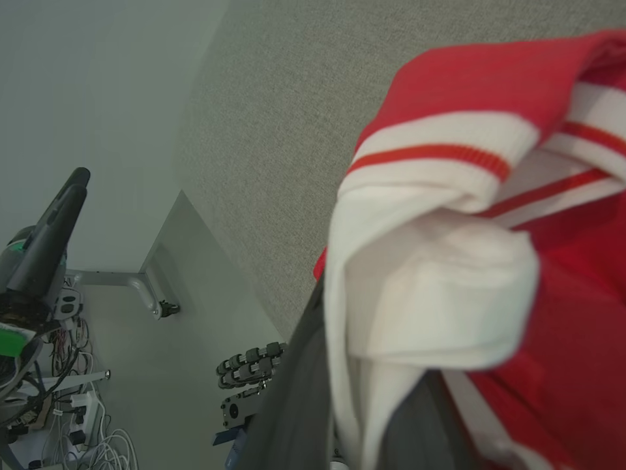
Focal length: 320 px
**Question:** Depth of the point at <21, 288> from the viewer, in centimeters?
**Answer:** 22.8 centimeters.

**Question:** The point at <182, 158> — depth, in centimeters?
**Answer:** 45.9 centimeters.

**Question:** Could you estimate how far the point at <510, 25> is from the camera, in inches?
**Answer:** 6.5 inches.

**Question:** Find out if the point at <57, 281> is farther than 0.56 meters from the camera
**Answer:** Nope.

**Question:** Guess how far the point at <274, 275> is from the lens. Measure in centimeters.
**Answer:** 28.3 centimeters.

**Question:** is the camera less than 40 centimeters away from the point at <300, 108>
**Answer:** Yep.

